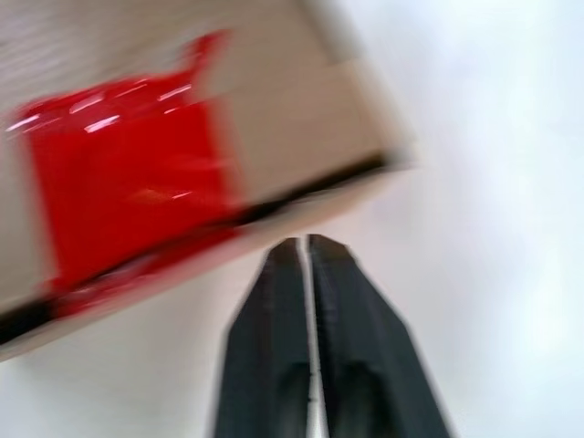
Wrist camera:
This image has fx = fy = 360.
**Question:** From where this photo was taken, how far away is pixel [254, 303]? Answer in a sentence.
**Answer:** The range from the camera to pixel [254, 303] is 7.0 centimeters.

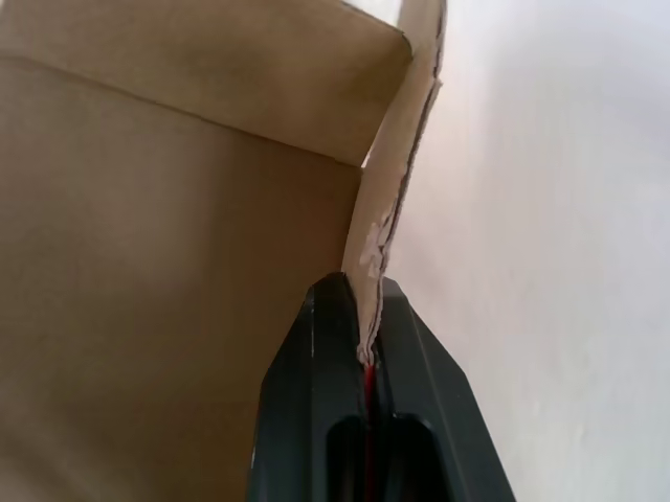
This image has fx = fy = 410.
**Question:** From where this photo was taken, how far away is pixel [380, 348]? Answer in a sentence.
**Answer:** The range from the camera to pixel [380, 348] is 6.3 centimeters.

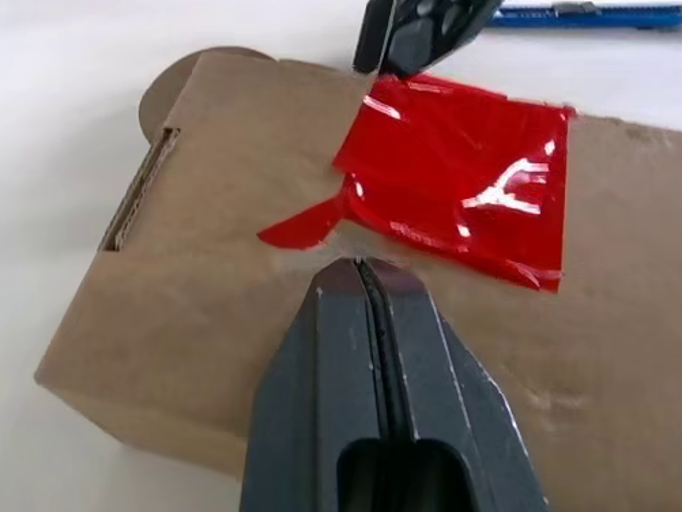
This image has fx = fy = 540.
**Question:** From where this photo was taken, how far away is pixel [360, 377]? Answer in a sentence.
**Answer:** The range from the camera to pixel [360, 377] is 6.3 centimeters.

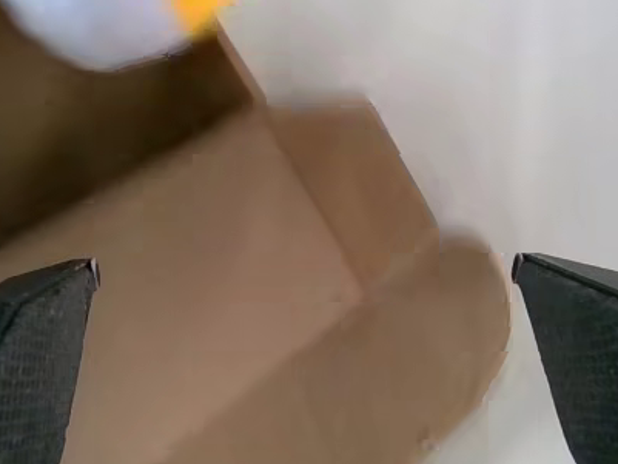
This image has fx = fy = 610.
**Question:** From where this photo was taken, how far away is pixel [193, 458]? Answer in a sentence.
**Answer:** The range from the camera to pixel [193, 458] is 23.4 centimeters.

